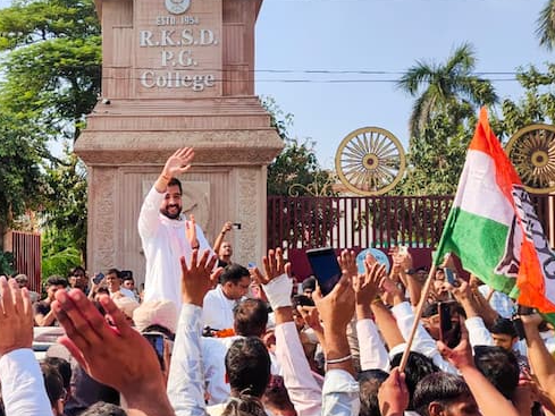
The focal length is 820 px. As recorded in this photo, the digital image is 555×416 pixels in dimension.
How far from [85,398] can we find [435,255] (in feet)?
5.01

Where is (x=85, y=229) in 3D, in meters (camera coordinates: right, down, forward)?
(-5.64, 0.64, 23.93)

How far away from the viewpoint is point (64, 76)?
2777 cm

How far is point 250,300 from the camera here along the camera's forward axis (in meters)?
4.26

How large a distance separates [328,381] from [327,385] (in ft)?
0.05

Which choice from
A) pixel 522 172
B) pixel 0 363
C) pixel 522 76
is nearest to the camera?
pixel 0 363

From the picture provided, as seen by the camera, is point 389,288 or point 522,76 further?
point 522,76

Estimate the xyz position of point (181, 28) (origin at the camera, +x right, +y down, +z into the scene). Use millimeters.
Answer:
(-1809, -3365, 15289)

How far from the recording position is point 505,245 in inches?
146

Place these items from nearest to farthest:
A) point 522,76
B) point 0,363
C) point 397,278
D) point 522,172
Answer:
point 0,363 → point 397,278 → point 522,172 → point 522,76

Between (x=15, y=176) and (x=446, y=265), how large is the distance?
9323 millimetres

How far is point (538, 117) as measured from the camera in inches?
1113

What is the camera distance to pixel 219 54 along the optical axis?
1522cm

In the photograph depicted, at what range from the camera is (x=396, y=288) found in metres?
4.30

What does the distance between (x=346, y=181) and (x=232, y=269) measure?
991 cm

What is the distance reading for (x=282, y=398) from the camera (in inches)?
137

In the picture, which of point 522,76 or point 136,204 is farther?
point 522,76

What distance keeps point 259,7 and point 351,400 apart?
14277mm

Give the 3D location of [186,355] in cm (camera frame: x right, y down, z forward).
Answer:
(-29, 47, 261)

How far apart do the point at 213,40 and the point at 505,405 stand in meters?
13.4

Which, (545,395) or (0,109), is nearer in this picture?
(545,395)

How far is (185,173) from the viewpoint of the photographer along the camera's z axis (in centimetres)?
1441

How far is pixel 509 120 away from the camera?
91.3 feet
